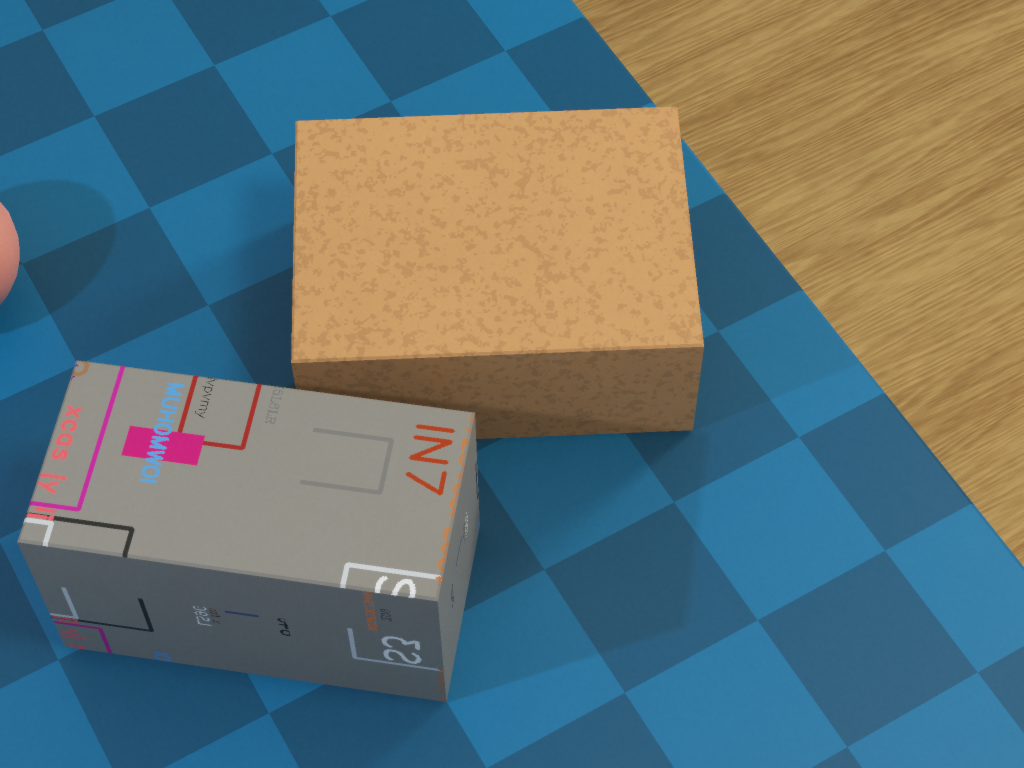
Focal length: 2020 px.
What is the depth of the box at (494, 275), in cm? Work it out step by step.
Actual size ≈ 13.2 cm
Opposite edges: (293, 283), (694, 268)
Size in pixels = sqrt((694 - 293)^2 + (283 - 268)^2) = 401 px
Depth = focal length * actual size / size in pixels = 2020 * 13.2 / 401 = 66.5 cm
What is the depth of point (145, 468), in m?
0.605
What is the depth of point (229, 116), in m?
0.773
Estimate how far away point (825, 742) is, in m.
0.636
